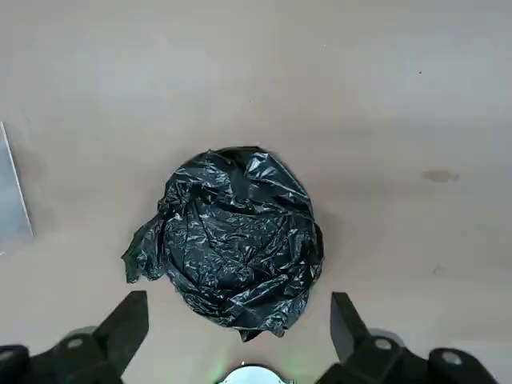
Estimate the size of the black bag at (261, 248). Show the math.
Actual size ≈ 33.2 cm
Opposite edges: (162, 198), (318, 278)
Size in pixels = √((318 - 162)² + (278 - 198)²) = 175 px
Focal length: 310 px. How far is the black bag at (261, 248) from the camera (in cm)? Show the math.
Depth = focal length · actual size / size in pixels = 310 · 33.2 / 175 = 58.8 cm
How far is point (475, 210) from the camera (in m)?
0.609
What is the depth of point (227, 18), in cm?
51.0
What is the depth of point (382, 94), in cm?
54.5
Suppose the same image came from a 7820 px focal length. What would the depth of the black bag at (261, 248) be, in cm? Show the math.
Depth = focal length · actual size / size in pixels = 7820 · 33.2 / 175 = 1483.6 cm
